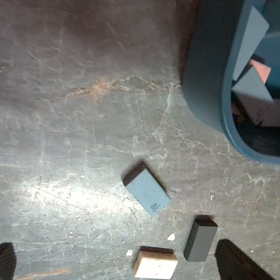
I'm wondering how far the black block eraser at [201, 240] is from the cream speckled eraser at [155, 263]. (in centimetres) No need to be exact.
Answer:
5
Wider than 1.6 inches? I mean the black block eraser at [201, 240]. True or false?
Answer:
false
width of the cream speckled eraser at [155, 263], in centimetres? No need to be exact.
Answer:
3
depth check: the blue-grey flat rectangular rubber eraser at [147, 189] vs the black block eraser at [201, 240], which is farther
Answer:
black block eraser
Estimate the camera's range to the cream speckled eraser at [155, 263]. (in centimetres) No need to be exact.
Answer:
22
